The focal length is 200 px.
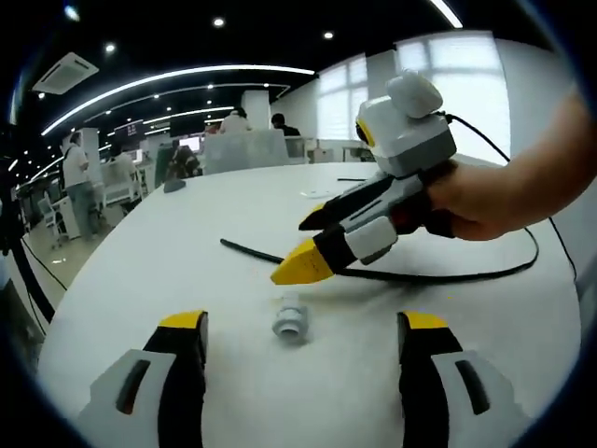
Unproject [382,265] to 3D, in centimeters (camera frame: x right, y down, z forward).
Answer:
(8.6, 4.2, 19.5)

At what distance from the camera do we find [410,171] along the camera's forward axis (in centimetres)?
12.1

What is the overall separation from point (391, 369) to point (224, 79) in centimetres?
575.7

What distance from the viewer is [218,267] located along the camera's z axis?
0.193 m

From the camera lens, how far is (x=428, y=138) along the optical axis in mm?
103

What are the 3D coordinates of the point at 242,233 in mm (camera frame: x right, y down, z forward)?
(-84, 11, 269)

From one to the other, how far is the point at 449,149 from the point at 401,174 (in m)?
0.044

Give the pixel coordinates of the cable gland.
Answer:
(290, 318)

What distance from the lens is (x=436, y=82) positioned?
167.3cm

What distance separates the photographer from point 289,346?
0.112m

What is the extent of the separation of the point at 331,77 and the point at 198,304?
482.6 centimetres

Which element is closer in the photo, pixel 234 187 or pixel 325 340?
pixel 325 340

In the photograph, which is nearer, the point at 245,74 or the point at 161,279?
the point at 161,279

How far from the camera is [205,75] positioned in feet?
10.752

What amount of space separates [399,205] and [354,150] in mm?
3389

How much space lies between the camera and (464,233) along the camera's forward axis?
0.121 m

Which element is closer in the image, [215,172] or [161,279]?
[161,279]

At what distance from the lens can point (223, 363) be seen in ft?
0.313
